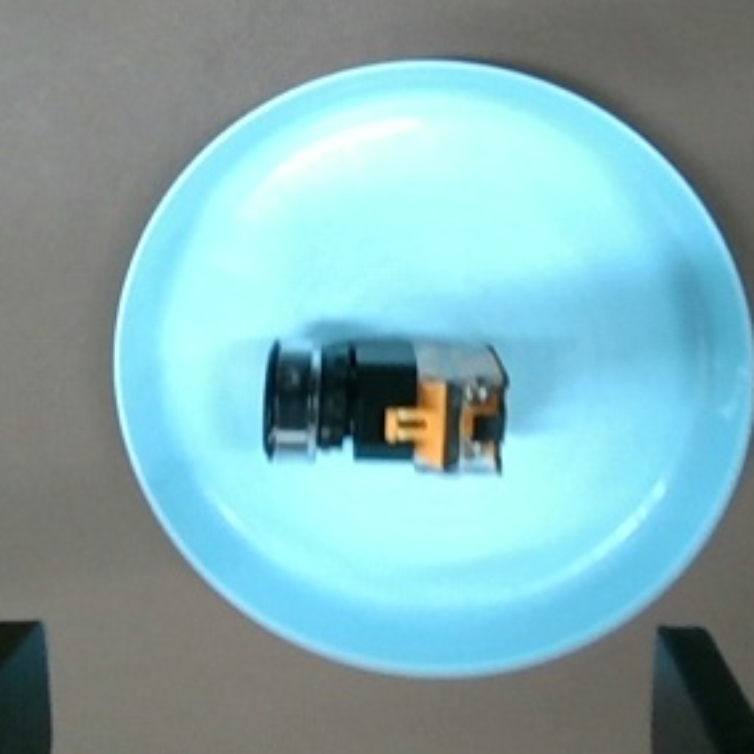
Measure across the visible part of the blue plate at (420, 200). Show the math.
Actual span ≈ 18.5 cm
Opposite edges: (435, 62), (435, 673)
Apparent span = 673 - 62 = 611 px
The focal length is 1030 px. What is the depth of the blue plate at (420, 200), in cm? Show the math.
Distance = focal length × actual span / apparent span = 1030 × 18.5 / 611 = 31.2 cm
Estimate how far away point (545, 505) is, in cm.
31.9
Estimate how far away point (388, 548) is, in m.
0.326
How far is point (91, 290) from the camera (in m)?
0.319
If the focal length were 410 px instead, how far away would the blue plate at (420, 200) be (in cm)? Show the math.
Distance = focal length × actual span / apparent span = 410 × 18.5 / 611 = 12.4 cm
